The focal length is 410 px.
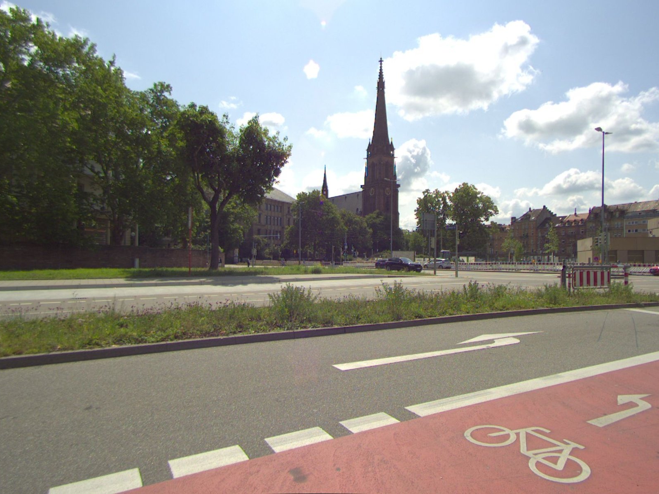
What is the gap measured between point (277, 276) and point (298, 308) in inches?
528

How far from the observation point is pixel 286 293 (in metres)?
7.88

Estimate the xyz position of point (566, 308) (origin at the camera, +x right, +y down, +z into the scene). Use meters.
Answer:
(6.15, 1.53, 10.71)

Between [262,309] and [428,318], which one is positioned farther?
[428,318]

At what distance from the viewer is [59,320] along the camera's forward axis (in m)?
6.32

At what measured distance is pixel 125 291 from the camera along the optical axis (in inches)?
584

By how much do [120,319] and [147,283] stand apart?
11998mm

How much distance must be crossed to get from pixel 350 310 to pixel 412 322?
1238mm

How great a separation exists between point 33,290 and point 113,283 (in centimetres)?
299

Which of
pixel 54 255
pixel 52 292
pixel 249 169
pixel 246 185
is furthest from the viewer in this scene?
pixel 54 255

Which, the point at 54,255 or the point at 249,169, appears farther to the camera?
the point at 54,255

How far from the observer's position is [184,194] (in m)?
40.0

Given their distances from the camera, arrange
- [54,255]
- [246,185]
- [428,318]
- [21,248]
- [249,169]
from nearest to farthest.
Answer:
1. [428,318]
2. [249,169]
3. [246,185]
4. [21,248]
5. [54,255]

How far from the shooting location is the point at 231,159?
25.9 m

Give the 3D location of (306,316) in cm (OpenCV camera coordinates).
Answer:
(-44, 128, 768)

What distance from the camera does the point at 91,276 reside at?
1830 cm

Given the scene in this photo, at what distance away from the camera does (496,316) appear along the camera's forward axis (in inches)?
353

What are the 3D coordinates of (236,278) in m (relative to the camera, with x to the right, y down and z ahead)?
(-4.62, 1.52, 19.87)

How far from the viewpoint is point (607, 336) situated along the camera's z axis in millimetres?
7394

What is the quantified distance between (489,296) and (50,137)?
2912 cm

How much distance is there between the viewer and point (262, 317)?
7.44 metres

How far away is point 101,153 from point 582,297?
150 feet

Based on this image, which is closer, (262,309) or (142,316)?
(142,316)
